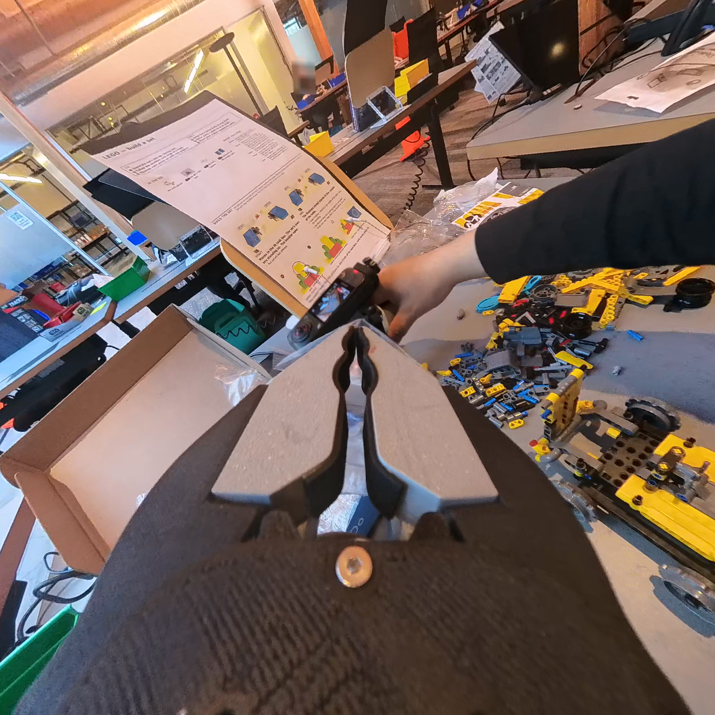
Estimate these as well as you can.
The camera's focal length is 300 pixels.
Operator: Point [56, 82] and point [145, 113]: which one is nearer to the camera?
Robot: Point [56, 82]
Operator: Say whether point [191, 66] sits closer to the lens than point [404, 75] does. (yes/no)
Robot: No
Operator: Not the pixel distance, the real one: how far is point [56, 82] from point [404, 75] in feet?
Robot: About 17.5 feet
Operator: Would point [519, 123] be farther from the viewpoint than point [476, 555]? (yes/no)
Robot: Yes
Operator: Distance of point [222, 362] from camera < 2.6 feet? (yes/no)
Robot: Yes
Operator: Can you estimate how far point [191, 66] is from point [519, 123] in feet?
Robot: About 21.2 feet
Operator: how far is point [222, 362] from point [145, 113] in real life
In feet, please.
Robot: About 22.1 feet
